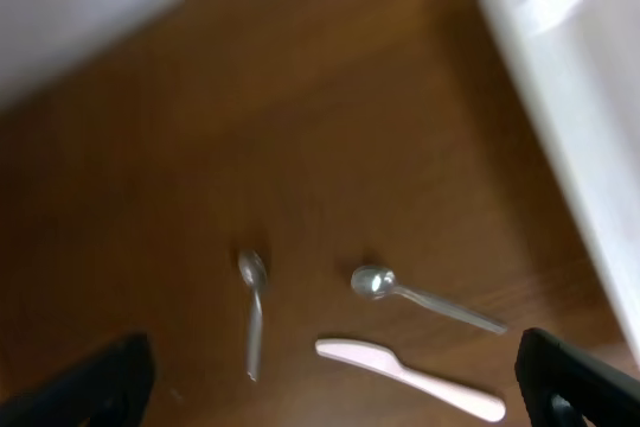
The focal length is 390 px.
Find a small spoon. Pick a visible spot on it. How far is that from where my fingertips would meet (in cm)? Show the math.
Where the fingertips would meet: pixel (335, 351), depth ≈ 9.5 cm
Small spoon: pixel (250, 262), depth ≈ 37.8 cm
Forward = object depth - fingertip depth = 37.8 - 9.5 = 28.3 cm
Right of the fingertips ≈ -8.6 cm
Down from the fingertips ≈ 1.3 cm
Total distance = √(forward² + right² + down²) = √(28.3² + (-8.6)² + 1.3²) = 29.6 cm
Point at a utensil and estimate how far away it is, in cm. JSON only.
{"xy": [358, 354], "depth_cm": 36.2}
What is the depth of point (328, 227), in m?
0.365
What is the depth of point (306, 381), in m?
0.376
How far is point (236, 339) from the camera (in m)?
0.392
